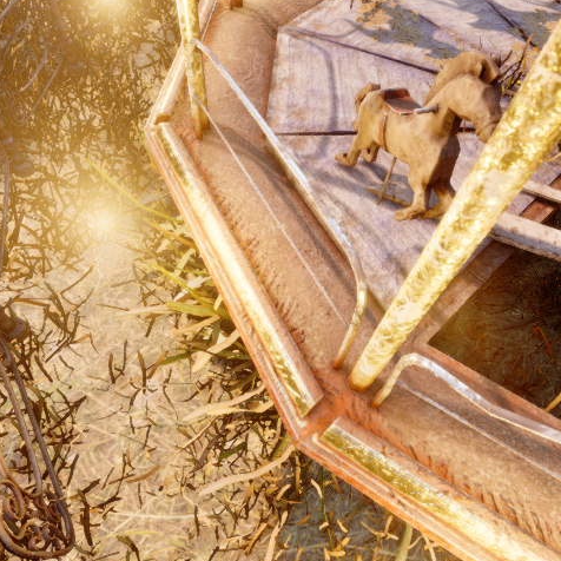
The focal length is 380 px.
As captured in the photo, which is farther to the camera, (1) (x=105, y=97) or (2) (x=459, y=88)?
(1) (x=105, y=97)

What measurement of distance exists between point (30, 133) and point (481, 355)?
571 cm

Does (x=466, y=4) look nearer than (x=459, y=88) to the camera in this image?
No

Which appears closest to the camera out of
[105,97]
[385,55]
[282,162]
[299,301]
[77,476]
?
[299,301]

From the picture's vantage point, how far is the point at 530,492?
4.61ft

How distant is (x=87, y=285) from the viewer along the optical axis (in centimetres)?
391

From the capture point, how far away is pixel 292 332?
1749mm

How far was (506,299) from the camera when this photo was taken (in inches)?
144

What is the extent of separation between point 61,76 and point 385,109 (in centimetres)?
514

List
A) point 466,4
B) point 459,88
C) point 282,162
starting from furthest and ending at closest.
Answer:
point 466,4 → point 282,162 → point 459,88

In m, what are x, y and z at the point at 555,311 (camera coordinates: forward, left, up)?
(3.42, -2.68, -0.30)

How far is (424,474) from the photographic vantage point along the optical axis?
136 cm

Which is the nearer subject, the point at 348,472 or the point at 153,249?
the point at 348,472

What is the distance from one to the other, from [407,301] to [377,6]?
440 cm

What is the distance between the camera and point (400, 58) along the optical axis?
140 inches

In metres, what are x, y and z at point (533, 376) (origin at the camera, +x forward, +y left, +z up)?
(3.02, -2.17, -0.82)

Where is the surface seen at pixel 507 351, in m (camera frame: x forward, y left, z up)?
(3.22, -2.06, -0.65)

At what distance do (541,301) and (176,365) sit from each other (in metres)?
3.55

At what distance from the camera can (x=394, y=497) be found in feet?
4.53

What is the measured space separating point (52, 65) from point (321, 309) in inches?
226

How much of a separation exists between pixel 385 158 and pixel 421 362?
1982 mm

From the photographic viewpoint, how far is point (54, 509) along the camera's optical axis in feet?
7.29

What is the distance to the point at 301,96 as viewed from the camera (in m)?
3.02
